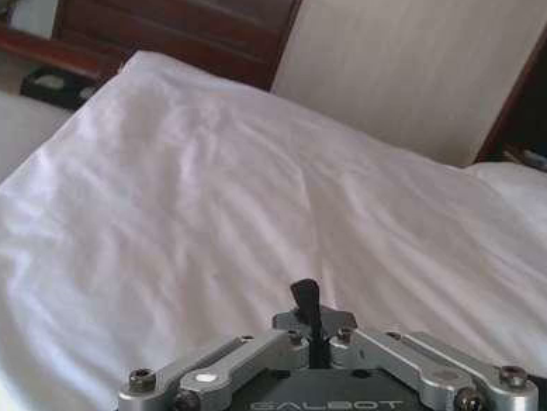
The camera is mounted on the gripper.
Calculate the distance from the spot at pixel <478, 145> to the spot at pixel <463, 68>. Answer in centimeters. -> About 55.8cm.
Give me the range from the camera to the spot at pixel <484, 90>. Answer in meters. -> About 3.591m.
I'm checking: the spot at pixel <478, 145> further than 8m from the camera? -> No.
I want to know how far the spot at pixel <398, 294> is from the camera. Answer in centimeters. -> About 78.3cm.
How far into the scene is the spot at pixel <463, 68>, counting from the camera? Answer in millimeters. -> About 3516mm.
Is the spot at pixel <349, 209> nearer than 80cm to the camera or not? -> No.
